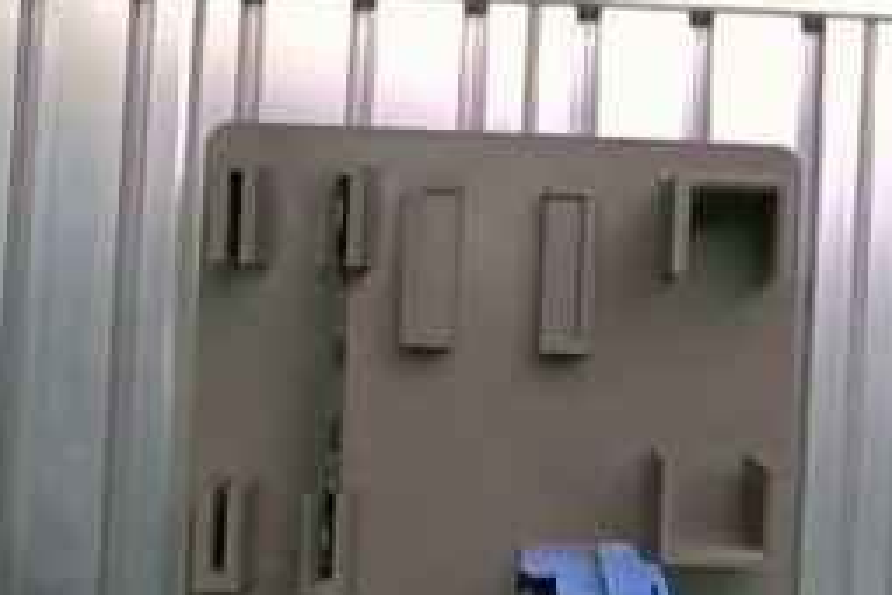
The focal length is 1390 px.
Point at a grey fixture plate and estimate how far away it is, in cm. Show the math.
Position in the image: (470, 446)
Edge pixels: (191, 433), (798, 468)
Apparent size = √((798 - 191)² + (468 - 433)²) = 608 px
True size ≈ 21.1 cm
Depth = focal length · true size / apparent size = 1390 · 21.1 / 608 = 48.2 cm
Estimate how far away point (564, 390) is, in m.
0.477
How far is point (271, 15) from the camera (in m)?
0.489
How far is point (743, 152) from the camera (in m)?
0.481
